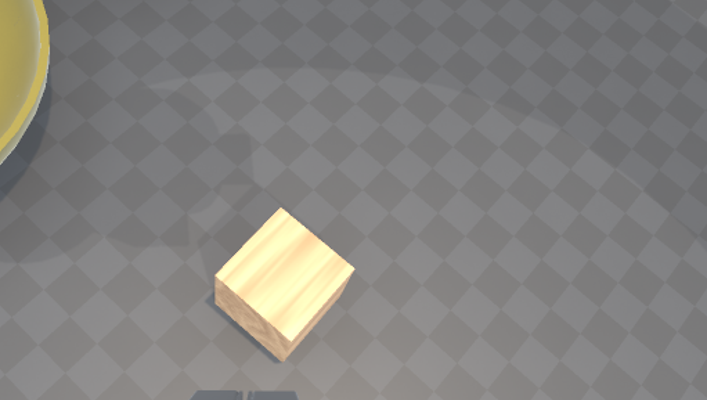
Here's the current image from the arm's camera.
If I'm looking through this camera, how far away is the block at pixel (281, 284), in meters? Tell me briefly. Approximately 0.246 m.
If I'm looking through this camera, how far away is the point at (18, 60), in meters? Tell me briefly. Approximately 0.282 m.
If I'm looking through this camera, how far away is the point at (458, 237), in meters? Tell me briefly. Approximately 0.301 m.
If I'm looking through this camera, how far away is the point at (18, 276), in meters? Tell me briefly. Approximately 0.265 m.
